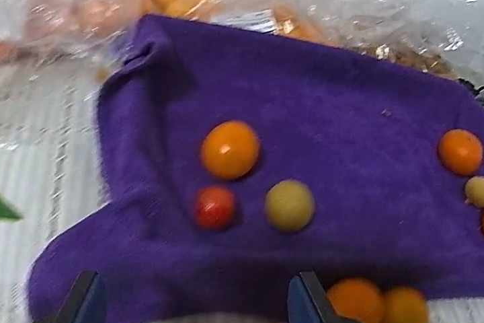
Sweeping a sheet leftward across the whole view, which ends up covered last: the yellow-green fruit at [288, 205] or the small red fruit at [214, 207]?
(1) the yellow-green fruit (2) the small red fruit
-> (2)
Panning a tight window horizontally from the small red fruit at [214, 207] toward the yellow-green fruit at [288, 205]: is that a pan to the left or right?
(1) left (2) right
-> (2)
